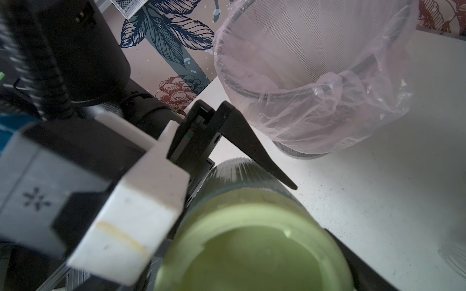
- How much farther forward along the approach axis is the pinkish plastic bag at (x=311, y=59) than the fingertips?
a. 54.4 cm
b. 85.3 cm
c. 34.7 cm
- c. 34.7 cm
- Which way to the pinkish plastic bag from the tool tip, left or right?
a. left
b. right
- b. right
- My camera shows the pinkish plastic bag; should I move up or down in this frame to point straight at it?
a. down
b. up
- b. up
